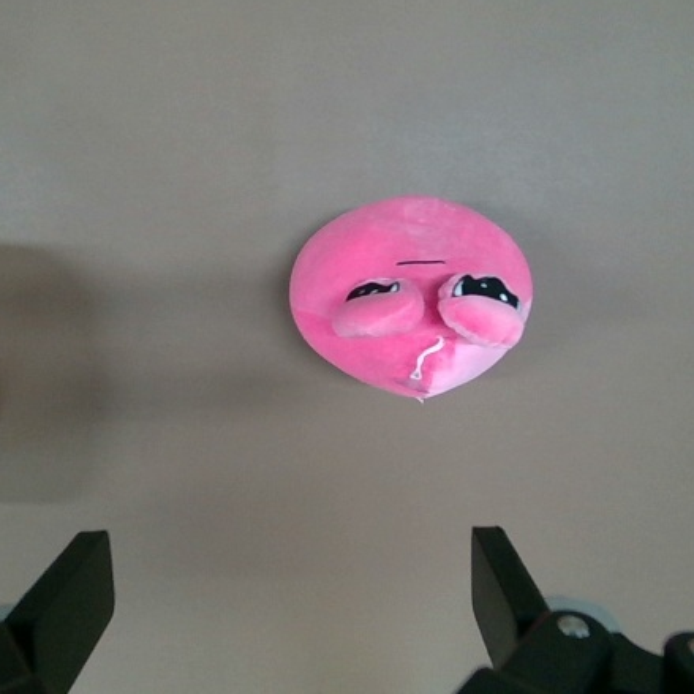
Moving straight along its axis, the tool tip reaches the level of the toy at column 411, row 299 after 22.6 centimeters.
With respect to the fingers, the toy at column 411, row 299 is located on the right.
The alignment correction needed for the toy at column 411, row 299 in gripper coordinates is 6.2 centimeters right and 4.5 centimeters up.
